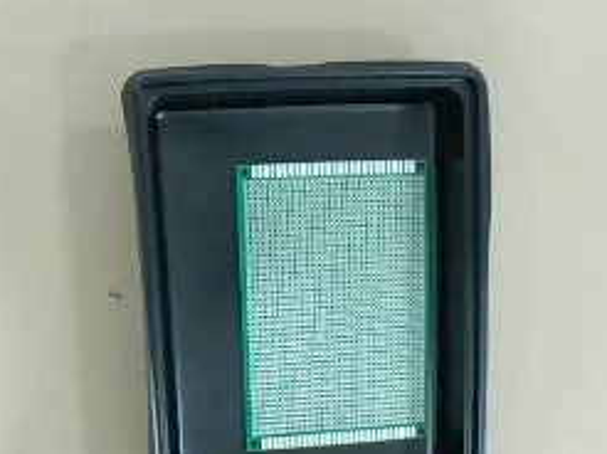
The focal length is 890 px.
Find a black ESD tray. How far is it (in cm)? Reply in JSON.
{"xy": [201, 122], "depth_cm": 33.8}
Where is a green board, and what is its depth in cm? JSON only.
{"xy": [331, 233], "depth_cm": 35.3}
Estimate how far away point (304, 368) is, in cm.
36.5
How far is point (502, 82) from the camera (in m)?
0.346
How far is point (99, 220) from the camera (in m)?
0.347
